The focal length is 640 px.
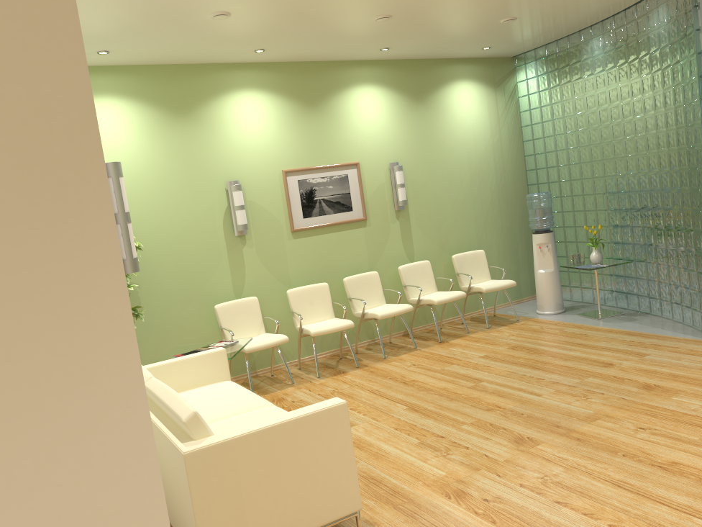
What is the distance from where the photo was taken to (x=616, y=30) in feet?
23.1

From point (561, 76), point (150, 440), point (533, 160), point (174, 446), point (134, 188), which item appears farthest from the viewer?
point (533, 160)

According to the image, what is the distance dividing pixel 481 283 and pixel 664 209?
228 centimetres

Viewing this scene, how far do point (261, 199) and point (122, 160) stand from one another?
148cm

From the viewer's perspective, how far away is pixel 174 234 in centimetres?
651

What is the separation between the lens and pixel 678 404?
4.55m

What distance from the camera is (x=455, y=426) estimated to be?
4.72 meters

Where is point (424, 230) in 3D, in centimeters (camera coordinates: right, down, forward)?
(92, -41, 805)

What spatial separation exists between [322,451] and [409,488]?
2.87 feet

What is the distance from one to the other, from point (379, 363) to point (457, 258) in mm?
2031

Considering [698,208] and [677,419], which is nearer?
[677,419]

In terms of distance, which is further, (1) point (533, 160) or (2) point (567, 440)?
(1) point (533, 160)

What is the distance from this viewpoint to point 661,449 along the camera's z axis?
3.90 meters

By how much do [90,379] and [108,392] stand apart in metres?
0.08

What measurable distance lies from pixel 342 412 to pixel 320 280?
409 cm

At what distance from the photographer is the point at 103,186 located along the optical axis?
7.58 ft

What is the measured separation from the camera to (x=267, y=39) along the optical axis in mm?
6019

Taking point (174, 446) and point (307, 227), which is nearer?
point (174, 446)

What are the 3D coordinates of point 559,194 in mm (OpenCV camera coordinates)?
(2743, -901, 8384)

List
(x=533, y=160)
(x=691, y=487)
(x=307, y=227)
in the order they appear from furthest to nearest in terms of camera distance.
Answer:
(x=533, y=160) → (x=307, y=227) → (x=691, y=487)

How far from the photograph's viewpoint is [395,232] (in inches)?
308

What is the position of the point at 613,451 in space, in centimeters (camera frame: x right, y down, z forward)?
(163, 117, 397)

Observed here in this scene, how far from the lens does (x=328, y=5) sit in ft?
17.2
